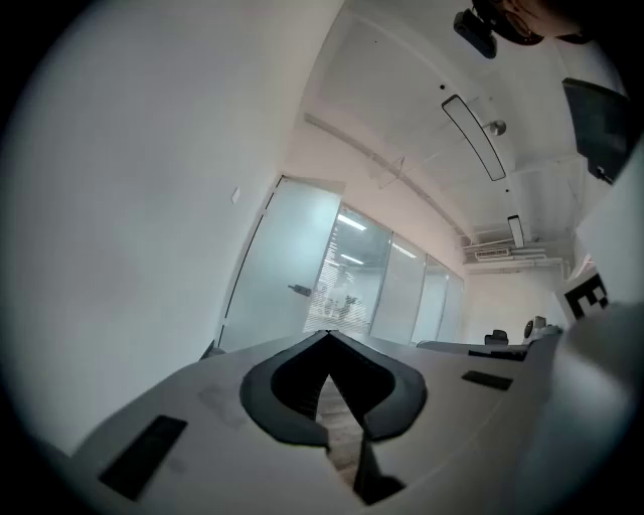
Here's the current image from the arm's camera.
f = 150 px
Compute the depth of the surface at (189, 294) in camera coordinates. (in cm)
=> 66.2 cm
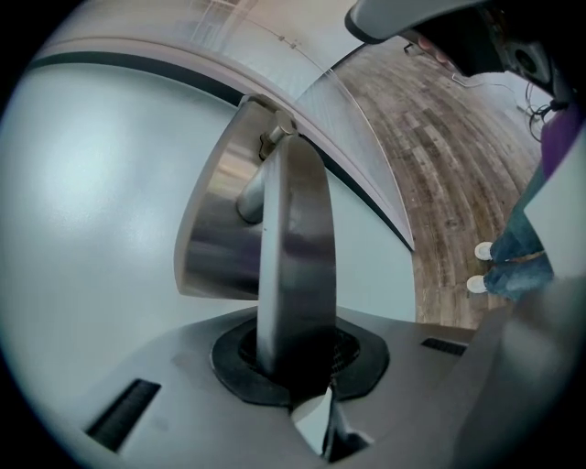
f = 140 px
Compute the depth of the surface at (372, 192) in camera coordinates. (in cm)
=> 29.0 cm
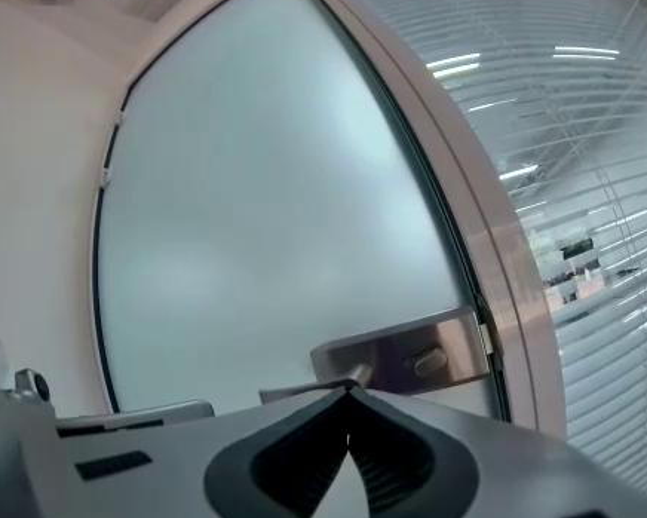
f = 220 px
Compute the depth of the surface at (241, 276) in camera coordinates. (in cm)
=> 29.8 cm
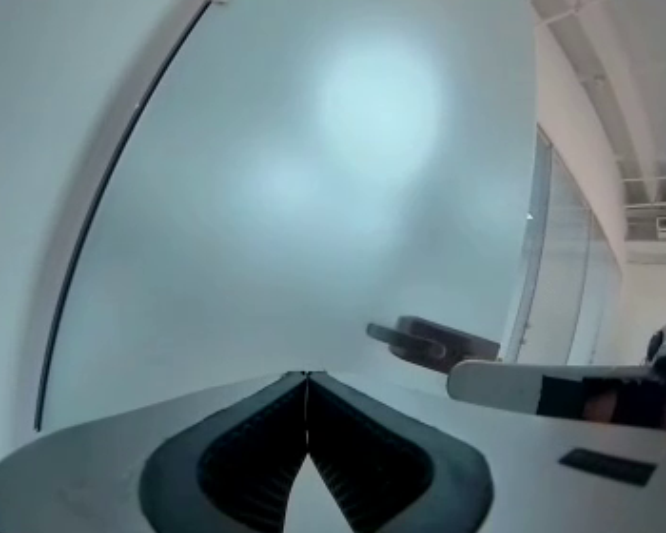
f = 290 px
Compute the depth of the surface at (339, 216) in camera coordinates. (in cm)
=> 50.6 cm
